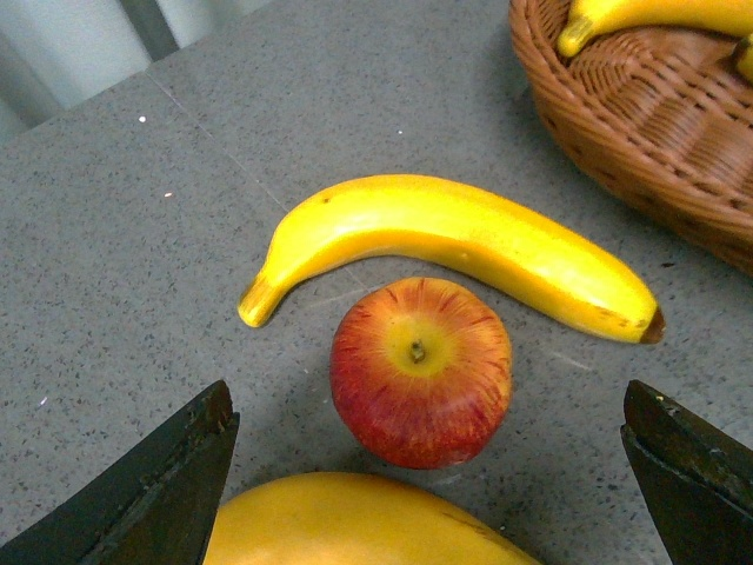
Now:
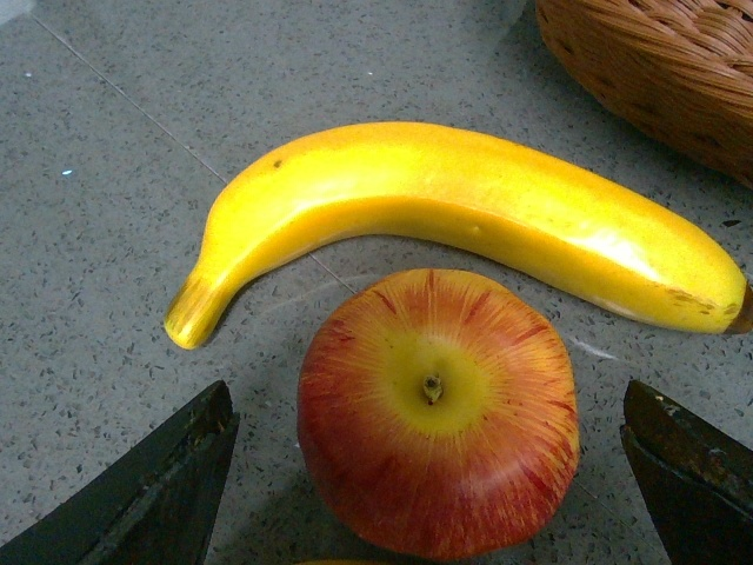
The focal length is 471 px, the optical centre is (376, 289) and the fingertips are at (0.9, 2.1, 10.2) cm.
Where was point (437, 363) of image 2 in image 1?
[421, 335]
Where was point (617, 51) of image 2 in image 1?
[576, 135]
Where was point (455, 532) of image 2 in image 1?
[421, 432]
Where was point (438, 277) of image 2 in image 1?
[426, 282]
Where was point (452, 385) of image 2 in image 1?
[429, 349]
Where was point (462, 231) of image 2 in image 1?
[456, 256]
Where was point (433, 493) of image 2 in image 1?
[409, 409]
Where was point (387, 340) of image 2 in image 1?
[391, 318]
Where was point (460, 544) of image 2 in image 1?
[424, 440]
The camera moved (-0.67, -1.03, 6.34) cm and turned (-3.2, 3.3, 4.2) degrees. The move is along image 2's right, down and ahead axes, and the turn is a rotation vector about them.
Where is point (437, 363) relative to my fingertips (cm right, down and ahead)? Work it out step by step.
In image 1: (421, 335)
Lens distortion: small
Without the rotation = (421, 335) rotated by (3.2, -3.3, -4.2) degrees = (396, 306)
Shift in y = 306 - 363 = -57 px
Pixels from centre = 306 - 289 = 17 px
Depth = (focal length * move down - pixels from centre * move ahead) / shift = (471 * (-1.03) - 17 * 6.34) / (-57) = (-485.13 - 107.78) / (-57) = -592.91 / (-57) = 10.4 cm
Right of the camera = (x - centre x) * depth / focal length = (437 - 376) * 10.4 / 471 = 1.3 cm
Down from the camera = (y - centre y) * depth / focal length = (363 - 289) * 10.4 / 471 = 1.6 cm
Offset = (right, down, depth) - fingertips = (1.3, 1.6, 10.4) - (0.9, 2.1, 10.2) = (0.4, -0.5, 0.2) cm
Is that point where the fingertips would close? yes
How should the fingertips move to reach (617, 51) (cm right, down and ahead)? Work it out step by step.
In image 1: (576, 135)
Lens distortion: small
Without the rotation = (576, 135) rotated by (3.2, -3.3, -4.2) degrees = (536, 96)
Shift in x = 536 - 617 = -81 px
Pixels from centre = 536 - 376 = 160 px
Depth = (focal length * move right - pixels from centre * move ahead) / shift = (471 * (-0.67) - 160 * 6.34) / (-81) = (-315.57 - 1014.4) / (-81) = -1329.97 / (-81) = 16.4 cm
Right of the camera ≈ 8.5 cm
Down from the camera ≈ -8.4 cm
Offset = (right, down, depth) - fingertips = (8.5, -8.4, 16.4) - (0.9, 2.1, 10.2) = (7.6, -10.5, 6.2) cm
Is that point where the fingertips would close? no
